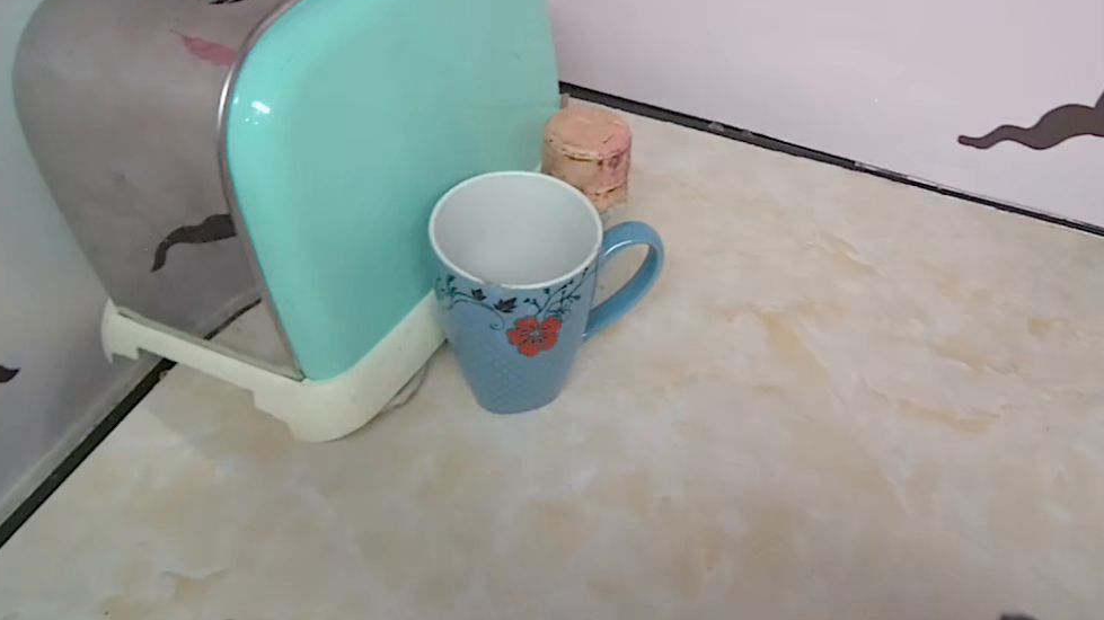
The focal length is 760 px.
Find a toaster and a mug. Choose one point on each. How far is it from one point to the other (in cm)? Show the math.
Toaster: at (272, 74), depth ≈ 30.3 cm
Mug: at (520, 238), depth ≈ 40.0 cm
Gap in the image plane ≈ 10.7 cm
Depth gap = 40.0 - 30.3 = 9.7 cm
Distance = √(gap in the image plane² + depth gap²) = √(10.7² + 9.7²) = 14.4 cm
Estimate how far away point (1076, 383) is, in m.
0.461
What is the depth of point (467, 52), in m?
0.404
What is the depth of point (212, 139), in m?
0.300
